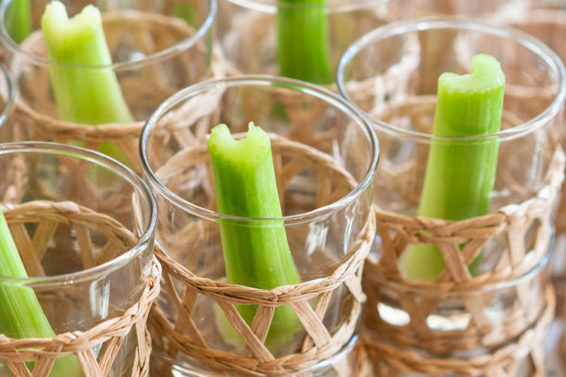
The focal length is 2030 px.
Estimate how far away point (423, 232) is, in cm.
72.7
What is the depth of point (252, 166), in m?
0.682
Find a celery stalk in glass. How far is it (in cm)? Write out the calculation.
Pixel: (458, 155)
Endpoints: (426, 279), (487, 58)
Size in pixels = √((487 - 426)² + (279 - 58)²) = 229 px
Physical size ≈ 8.2 cm
Distance from the camera = focal length · physical size / size in pixels = 2030 · 8.2 / 229 = 72.7 cm
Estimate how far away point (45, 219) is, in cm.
72.5
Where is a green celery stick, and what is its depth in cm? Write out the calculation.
Pixel: (254, 240)
Endpoints: (227, 127), (278, 345)
Size in pixels = √((278 - 227)² + (345 - 127)²) = 224 px
Physical size ≈ 7.6 cm
Distance from the camera = focal length · physical size / size in pixels = 2030 · 7.6 / 224 = 68.9 cm
